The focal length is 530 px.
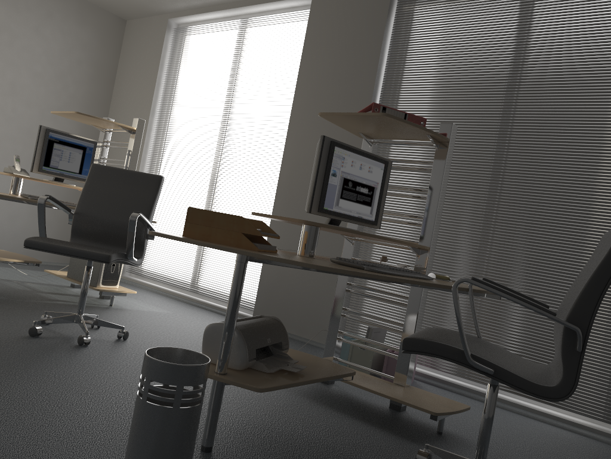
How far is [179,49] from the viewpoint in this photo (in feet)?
19.4

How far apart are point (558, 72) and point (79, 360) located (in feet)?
10.9

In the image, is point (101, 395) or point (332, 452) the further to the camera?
point (101, 395)

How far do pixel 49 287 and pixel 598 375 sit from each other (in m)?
4.18

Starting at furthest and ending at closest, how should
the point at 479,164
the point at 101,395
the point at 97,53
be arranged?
the point at 97,53 → the point at 479,164 → the point at 101,395

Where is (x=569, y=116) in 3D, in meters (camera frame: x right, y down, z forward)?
(1.68, -0.71, 3.36)

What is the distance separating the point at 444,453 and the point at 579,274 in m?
0.86

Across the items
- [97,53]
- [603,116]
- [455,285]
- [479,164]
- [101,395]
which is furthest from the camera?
[97,53]

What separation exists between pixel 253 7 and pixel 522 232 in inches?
132

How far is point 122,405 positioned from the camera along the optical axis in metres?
2.17

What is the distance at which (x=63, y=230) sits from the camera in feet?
19.9

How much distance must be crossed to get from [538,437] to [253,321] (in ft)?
5.74

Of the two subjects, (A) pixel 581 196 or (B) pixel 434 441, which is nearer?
(B) pixel 434 441

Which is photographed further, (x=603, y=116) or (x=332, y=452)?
(x=603, y=116)

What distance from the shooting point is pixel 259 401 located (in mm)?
2545

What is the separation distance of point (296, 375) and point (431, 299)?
1.92 m

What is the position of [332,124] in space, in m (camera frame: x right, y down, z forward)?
(0.22, -0.86, 4.36)

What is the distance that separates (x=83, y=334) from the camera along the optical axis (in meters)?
3.19

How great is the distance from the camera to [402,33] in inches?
164

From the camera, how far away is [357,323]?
13.4 ft

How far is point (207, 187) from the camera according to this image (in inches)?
213

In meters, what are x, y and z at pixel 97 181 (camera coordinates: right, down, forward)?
(-1.35, -0.31, 3.44)

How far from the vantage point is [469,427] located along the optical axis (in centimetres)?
277
